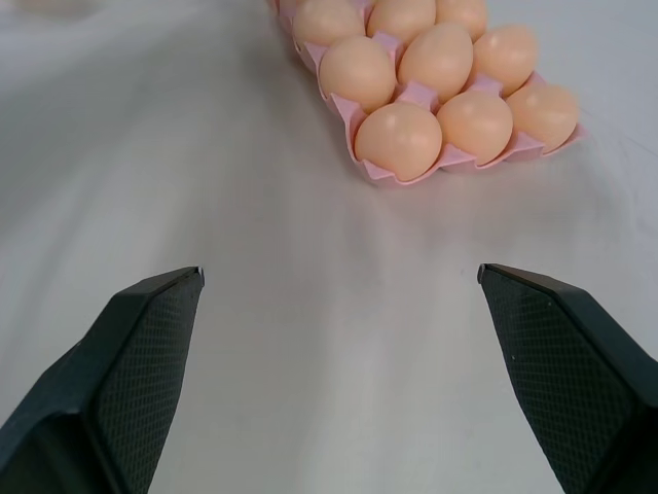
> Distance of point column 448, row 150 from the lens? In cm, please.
About 20.2 cm.
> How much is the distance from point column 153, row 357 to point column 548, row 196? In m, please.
About 0.243 m.
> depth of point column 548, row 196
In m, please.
About 0.243 m.
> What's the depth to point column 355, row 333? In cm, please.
About 18.5 cm.
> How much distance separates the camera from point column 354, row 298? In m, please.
About 0.195 m.
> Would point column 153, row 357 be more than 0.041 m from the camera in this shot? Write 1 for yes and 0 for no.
1
